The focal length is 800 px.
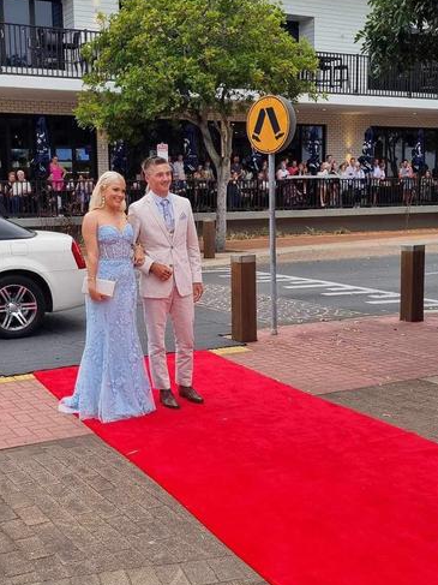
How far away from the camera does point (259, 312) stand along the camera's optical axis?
10882mm

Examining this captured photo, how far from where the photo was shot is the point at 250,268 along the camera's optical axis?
8547 millimetres

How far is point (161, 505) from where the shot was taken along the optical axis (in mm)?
4340

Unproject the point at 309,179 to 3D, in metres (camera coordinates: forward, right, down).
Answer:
(24.60, 2.76, -3.47)

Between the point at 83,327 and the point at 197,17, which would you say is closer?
the point at 83,327

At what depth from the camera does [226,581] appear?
11.6 feet

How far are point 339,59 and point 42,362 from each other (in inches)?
789

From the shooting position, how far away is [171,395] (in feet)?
20.0

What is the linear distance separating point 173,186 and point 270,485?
18.3 m

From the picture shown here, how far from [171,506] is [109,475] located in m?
0.60

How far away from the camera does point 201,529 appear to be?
4062mm

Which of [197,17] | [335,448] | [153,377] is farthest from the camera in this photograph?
[197,17]

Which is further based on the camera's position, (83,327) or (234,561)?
(83,327)

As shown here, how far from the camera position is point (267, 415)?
595 centimetres

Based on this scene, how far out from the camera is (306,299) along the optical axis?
12096 millimetres

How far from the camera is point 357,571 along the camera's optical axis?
3.58m

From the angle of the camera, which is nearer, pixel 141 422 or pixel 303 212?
pixel 141 422

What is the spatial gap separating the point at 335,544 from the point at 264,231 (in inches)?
803

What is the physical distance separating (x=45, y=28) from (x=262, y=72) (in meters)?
6.77

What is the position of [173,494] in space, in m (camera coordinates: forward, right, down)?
(4.47, -0.26, 1.14)

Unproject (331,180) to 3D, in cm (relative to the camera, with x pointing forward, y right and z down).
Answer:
(2494, 351, -348)

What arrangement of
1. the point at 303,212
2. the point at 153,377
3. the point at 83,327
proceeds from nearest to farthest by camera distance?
the point at 153,377, the point at 83,327, the point at 303,212

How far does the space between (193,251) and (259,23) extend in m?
12.4
